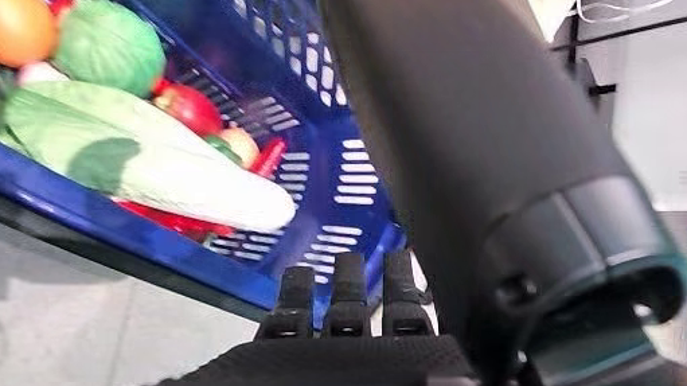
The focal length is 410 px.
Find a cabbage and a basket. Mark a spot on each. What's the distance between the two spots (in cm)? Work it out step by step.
Cabbage: pixel (106, 46), depth: about 39.0 cm
Basket: pixel (233, 12), depth: about 42.1 cm
Difference in the image plane: about 11.9 cm
Depth difference = 42.1 - 39.0 = 3.1 cm
Distance = sqrt(difference in the image plane^2 + depth difference^2) = sqrt(11.9^2 + 3.1^2) = 12.3 cm
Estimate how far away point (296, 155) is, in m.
0.566
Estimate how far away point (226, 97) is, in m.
0.529
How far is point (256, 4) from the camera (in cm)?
40.8
